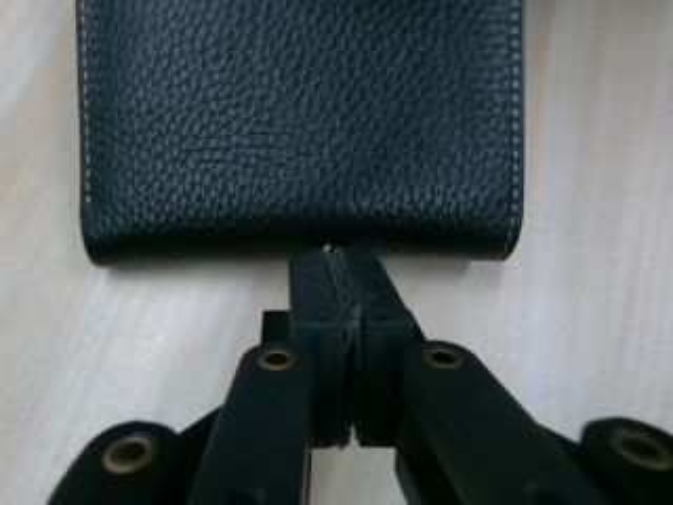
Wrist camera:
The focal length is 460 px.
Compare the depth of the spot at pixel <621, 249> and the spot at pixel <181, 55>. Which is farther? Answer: spot at pixel <621, 249>
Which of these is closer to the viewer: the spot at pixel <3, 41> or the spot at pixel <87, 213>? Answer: spot at pixel <87, 213>
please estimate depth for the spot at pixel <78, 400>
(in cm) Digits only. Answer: 10.4
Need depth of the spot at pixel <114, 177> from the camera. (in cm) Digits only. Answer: 10.0
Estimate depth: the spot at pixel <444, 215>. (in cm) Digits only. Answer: 10.1
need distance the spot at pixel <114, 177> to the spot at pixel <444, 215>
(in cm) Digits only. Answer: 7.4
